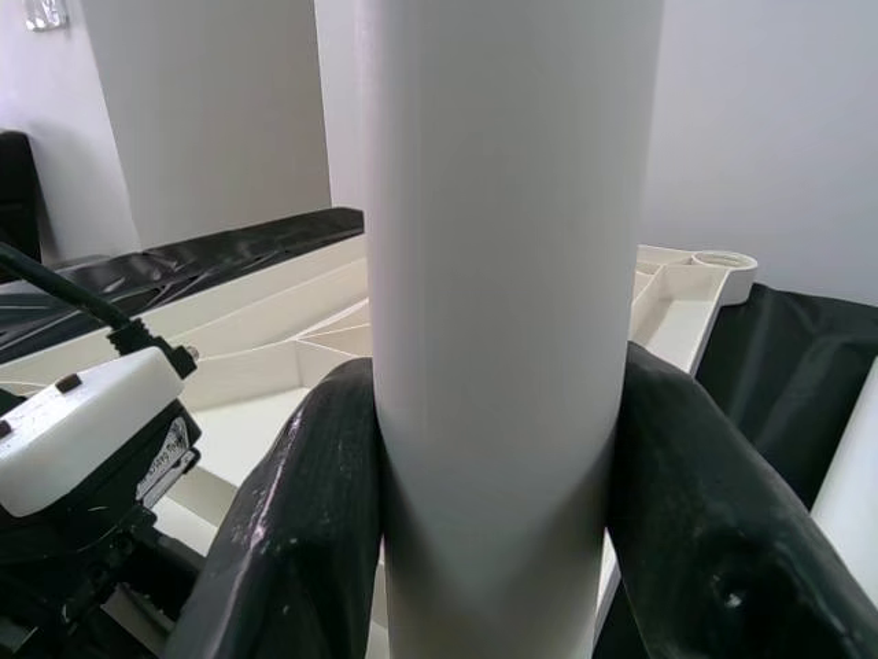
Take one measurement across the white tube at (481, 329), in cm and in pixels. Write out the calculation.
True size ≈ 3.0 cm
Edge pixels: (375, 329), (626, 329)
Size in pixels = 626 - 375 = 251 px
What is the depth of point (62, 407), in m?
0.12
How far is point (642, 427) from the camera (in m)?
0.07
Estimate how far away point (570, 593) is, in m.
0.07
